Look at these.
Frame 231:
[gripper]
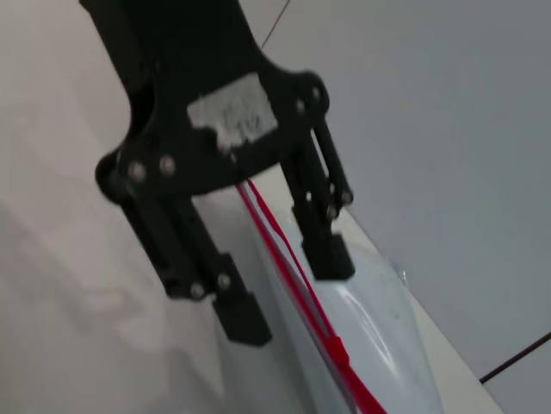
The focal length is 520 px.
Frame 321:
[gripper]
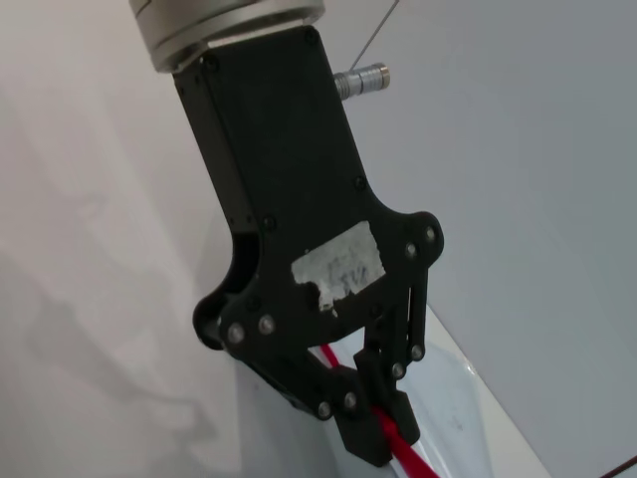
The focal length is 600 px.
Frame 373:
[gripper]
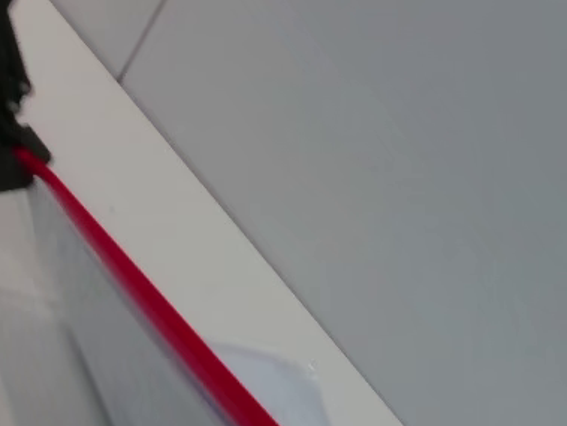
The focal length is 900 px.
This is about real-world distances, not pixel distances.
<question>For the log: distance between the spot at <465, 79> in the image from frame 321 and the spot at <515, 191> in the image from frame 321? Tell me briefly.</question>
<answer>Roughly 4 inches.</answer>
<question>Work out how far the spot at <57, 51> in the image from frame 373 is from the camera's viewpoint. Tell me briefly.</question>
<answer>The depth is 23 inches.</answer>
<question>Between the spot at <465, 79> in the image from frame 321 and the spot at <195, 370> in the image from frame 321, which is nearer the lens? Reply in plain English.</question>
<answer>Going with the spot at <195, 370> in the image from frame 321.</answer>
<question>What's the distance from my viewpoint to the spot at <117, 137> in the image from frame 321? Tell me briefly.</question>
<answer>Estimated at 16 inches.</answer>
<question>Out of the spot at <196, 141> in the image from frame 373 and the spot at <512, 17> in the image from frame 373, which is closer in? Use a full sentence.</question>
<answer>The spot at <512, 17> in the image from frame 373 is nearer.</answer>
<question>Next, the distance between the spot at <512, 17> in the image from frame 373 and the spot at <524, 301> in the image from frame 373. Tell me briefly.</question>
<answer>Roughly 5 inches in a straight line.</answer>
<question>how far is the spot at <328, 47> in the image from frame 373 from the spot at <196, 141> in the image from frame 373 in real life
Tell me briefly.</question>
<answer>I get 4 inches.</answer>
